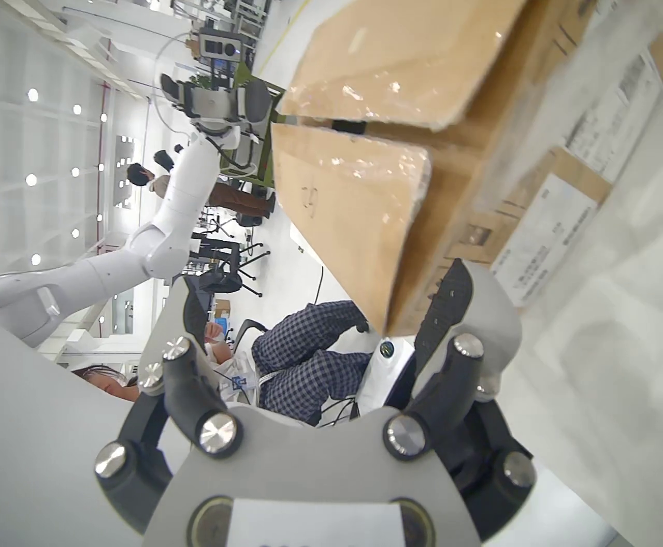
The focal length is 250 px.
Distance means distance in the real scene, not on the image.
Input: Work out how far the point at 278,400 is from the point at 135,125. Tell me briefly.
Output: Around 715.4 cm.
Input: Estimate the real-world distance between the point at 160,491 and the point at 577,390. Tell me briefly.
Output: Close to 28.2 cm.
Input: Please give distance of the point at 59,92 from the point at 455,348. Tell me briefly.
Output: About 680.2 cm, straight-line.
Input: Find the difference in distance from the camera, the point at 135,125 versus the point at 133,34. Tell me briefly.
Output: 124.1 cm, approximately.
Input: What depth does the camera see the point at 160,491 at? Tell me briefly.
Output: Roughly 5.6 cm from the viewpoint.
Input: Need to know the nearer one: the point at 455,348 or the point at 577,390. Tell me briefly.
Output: The point at 455,348 is nearer the lens.
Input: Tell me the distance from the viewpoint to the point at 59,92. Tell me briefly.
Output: Close to 390.2 cm.
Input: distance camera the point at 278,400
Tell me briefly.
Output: The point at 278,400 sits about 83.2 cm away.
